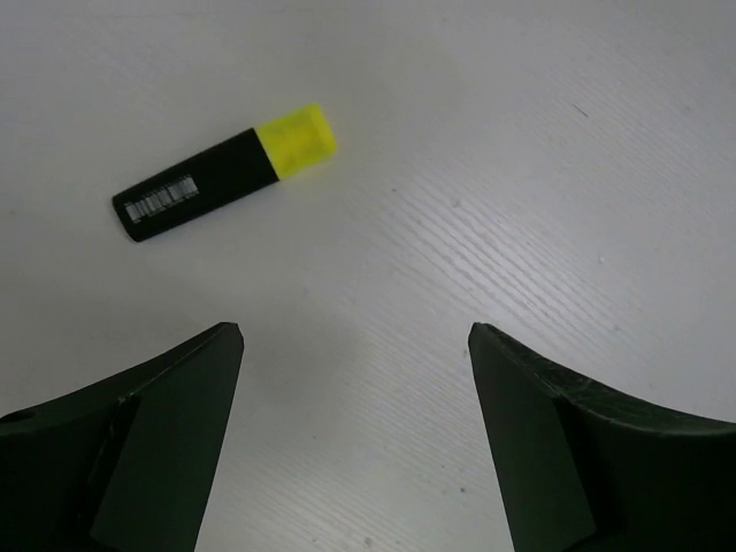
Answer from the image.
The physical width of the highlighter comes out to 2.5cm.
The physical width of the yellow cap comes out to 3.2cm.
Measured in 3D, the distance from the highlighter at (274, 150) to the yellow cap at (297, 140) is 1.2cm.
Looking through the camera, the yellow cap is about 20.9cm away.
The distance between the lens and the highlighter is 20.7cm.
